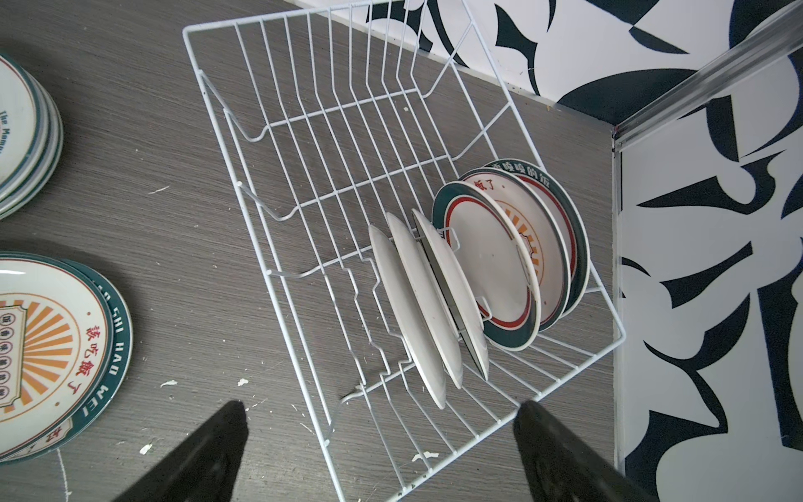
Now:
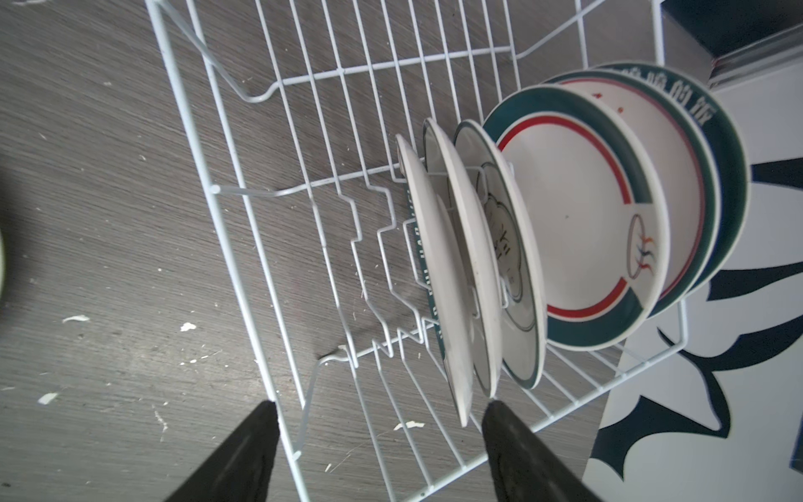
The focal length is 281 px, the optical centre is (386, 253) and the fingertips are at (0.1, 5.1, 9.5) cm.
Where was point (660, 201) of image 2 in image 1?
[518, 238]
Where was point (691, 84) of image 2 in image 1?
[534, 168]
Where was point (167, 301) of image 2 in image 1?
[228, 363]
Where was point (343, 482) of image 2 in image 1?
out of view
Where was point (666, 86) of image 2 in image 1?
[525, 169]
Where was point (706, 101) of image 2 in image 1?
[543, 175]
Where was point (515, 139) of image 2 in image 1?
[454, 212]
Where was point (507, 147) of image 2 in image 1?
[451, 217]
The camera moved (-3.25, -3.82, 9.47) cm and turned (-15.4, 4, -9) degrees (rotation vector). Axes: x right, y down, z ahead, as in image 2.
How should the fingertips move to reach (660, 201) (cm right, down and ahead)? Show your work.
In image 1: (518, 238)
Lens distortion: small
Corrected for the turn = (518, 238) rotated by (15.4, -4, 9) degrees = (506, 181)
Parallax in x = 506 − 660 = -154 px
Pixels from centre = 506 − 386 = 120 px
Depth = (focal length × move right − pixels from centre × move ahead) ÷ parallax = (281 × (-3.25) − 120 × 9.47) ÷ (-154) = (-913.25 − 1136.4) ÷ (-154) = -2049.65 ÷ (-154) = 13.3 cm
Right of the camera ≈ 13.0 cm
Down from the camera ≈ -2.3 cm
From the fingertips = (right, down, depth) − fingertips = (13.0, -2.3, 13.3) − (0.1, 5.1, 9.5) = (12.9, -7.4, 3.8) cm
Would closing now pinch that exact spot? no
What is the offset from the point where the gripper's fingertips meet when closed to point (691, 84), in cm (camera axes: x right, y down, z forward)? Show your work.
In image 1: (534, 168)
Lens distortion: small
Corrected for the turn = (534, 168) rotated by (15.4, -4, 9) degrees = (543, 108)
Parallax in x = 543 − 691 = -148 px
Pixels from centre = 543 − 386 = 157 px
Depth = (focal length × move right − pixels from centre × move ahead) ÷ parallax = (281 × (-3.25) − 157 × 9.47) ÷ (-148) = (-913.25 − 1486.79) ÷ (-148) = -2400.04 ÷ (-148) = 16.2 cm
Right of the camera ≈ 17.6 cm
Down from the camera ≈ -9.1 cm
From the fingertips = (right, down, depth) − fingertips = (17.6, -9.1, 16.2) − (0.1, 5.1, 9.5) = (17.5, -14.2, 6.7) cm
Would closing now pinch that exact spot? no
